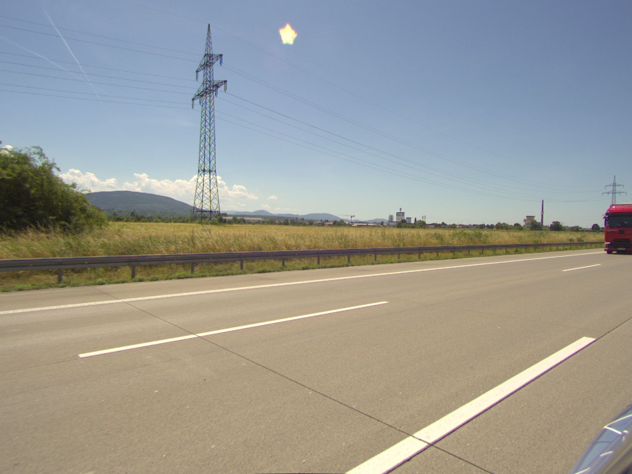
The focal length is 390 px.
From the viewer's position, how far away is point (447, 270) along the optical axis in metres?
15.4

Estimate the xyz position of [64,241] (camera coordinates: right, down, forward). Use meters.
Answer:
(-8.99, 0.14, 13.68)

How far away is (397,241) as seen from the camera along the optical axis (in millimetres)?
26214

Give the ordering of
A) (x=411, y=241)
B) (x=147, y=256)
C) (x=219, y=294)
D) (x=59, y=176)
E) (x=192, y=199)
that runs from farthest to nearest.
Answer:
(x=192, y=199) > (x=411, y=241) > (x=59, y=176) > (x=147, y=256) > (x=219, y=294)

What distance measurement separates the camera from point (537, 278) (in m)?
13.0

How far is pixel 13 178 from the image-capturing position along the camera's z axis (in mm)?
16818

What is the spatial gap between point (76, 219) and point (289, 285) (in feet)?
43.0

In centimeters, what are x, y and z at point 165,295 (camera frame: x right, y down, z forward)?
(-350, 132, 901)

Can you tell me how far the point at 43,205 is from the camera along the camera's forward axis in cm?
1676

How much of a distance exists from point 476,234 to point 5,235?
32.2 metres

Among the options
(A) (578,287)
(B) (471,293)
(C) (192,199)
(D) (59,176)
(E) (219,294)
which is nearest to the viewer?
(E) (219,294)

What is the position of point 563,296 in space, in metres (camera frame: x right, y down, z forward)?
(5.84, 1.34, 9.52)

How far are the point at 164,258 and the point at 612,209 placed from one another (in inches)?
1390

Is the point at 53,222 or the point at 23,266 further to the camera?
the point at 53,222

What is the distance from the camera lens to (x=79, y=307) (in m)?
7.55

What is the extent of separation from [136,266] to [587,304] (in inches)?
536

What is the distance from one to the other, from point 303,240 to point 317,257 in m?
1.69

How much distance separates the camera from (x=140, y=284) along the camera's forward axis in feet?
35.7

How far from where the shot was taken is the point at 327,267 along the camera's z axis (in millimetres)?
16507

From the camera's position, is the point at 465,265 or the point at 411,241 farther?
the point at 411,241

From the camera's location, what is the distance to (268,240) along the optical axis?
1947cm

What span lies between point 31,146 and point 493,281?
64.3 ft

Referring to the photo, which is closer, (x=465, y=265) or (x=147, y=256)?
(x=147, y=256)
